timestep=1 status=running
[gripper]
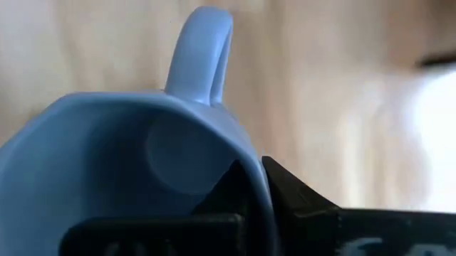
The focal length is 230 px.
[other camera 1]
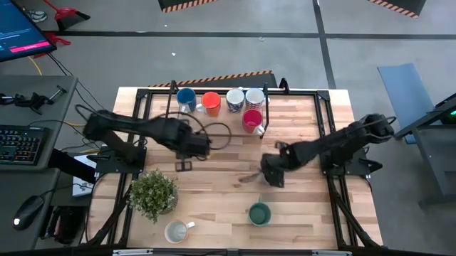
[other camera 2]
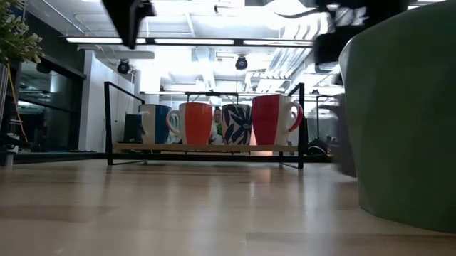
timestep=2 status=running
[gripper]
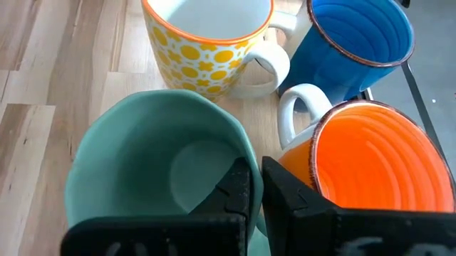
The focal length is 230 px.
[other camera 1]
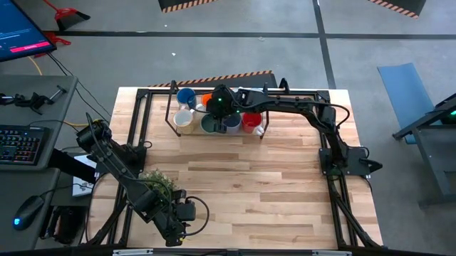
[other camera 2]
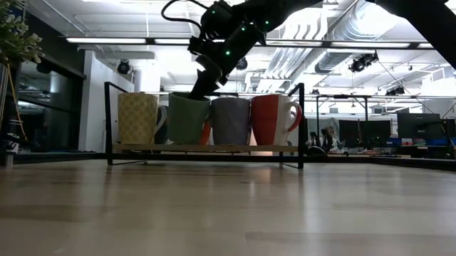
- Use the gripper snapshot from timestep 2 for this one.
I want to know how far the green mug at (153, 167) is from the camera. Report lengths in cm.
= 13.6
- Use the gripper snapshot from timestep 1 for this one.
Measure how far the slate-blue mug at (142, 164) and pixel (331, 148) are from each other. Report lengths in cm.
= 14.0
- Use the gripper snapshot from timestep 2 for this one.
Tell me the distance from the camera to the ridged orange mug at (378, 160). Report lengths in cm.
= 16.1
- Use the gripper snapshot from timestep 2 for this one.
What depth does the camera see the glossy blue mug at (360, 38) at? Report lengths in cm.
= 20.9
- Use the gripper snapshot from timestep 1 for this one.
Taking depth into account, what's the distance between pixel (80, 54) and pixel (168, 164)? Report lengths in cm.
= 9.8
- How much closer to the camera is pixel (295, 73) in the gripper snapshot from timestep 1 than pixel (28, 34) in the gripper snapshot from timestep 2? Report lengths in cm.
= 9.4
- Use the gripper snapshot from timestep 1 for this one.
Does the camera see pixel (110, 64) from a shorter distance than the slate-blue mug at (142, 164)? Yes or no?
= no
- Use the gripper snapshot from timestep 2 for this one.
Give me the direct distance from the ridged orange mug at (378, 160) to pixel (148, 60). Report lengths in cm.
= 26.4
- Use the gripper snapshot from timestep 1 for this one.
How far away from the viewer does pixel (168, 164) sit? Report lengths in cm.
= 13.9
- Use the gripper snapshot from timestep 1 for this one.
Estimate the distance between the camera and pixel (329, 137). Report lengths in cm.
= 18.2
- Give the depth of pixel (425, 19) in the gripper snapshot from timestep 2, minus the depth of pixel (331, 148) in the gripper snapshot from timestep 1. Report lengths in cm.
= 171.9
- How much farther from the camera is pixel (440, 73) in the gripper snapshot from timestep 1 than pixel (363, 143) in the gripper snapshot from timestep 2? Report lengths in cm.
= 2.5
